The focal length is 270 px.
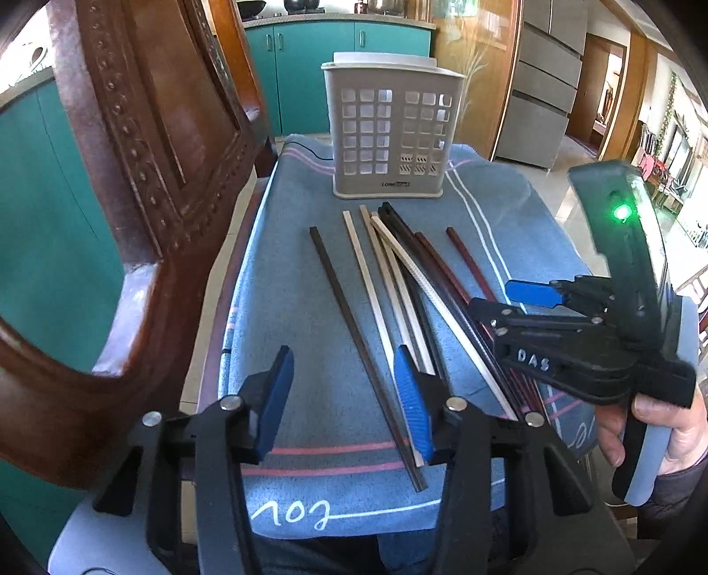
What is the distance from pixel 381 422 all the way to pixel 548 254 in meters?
0.259

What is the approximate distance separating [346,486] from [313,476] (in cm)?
2.0

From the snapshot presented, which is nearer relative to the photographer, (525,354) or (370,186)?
(525,354)

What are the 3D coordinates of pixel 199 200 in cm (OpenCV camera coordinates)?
(-9.0, -5.4, 14.8)

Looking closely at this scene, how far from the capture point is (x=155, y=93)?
97 millimetres

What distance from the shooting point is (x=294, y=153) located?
0.325 metres

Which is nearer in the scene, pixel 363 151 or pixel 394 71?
pixel 394 71

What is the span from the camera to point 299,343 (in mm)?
185

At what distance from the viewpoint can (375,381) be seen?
17.0 cm

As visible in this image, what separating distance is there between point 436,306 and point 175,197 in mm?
196

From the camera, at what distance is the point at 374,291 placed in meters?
0.215

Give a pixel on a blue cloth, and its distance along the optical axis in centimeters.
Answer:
[283, 274], 22.1 centimeters

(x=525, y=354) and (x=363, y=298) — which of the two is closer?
(x=525, y=354)

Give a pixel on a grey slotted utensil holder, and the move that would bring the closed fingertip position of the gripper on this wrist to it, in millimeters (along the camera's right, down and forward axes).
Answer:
[390,137], offset (49, -189, 120)

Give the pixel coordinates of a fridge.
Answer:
[544,102]

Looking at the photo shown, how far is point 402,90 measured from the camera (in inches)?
8.12

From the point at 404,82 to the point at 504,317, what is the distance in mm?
222

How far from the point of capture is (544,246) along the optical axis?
253 mm

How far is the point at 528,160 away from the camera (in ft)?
4.616

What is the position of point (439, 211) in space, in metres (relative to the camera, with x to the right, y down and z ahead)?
(0.110, -0.086, 0.293)
